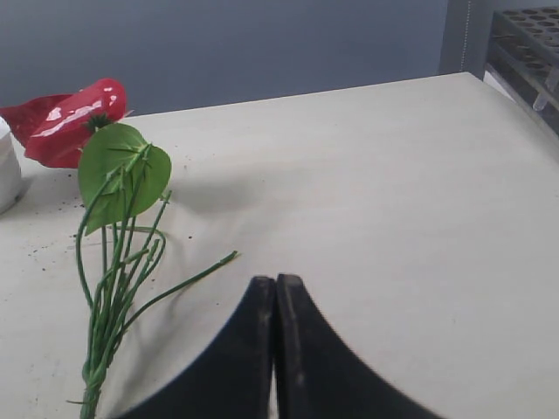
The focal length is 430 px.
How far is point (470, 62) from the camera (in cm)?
82.5
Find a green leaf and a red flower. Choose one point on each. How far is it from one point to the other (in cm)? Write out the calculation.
Green leaf: at (117, 147), depth ~ 36.8 cm
Red flower: at (55, 126), depth ~ 42.1 cm
Offset across the image ~ 8.3 cm
Depth offset = 42.1 - 36.8 = 5.3 cm
Straight-line distance = sqrt(offset across the image**2 + depth offset**2) = sqrt(8.3**2 + 5.3**2) = 9.8 cm
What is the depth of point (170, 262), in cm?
38.9
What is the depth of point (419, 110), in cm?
57.4
